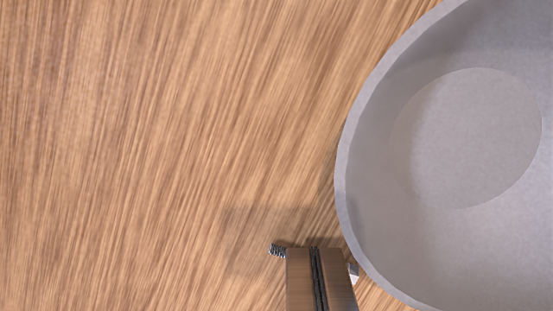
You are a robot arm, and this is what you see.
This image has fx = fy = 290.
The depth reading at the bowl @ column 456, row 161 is 11 cm.
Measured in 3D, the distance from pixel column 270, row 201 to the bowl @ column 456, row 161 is 7 cm.
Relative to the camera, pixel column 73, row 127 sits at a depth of 11 cm.
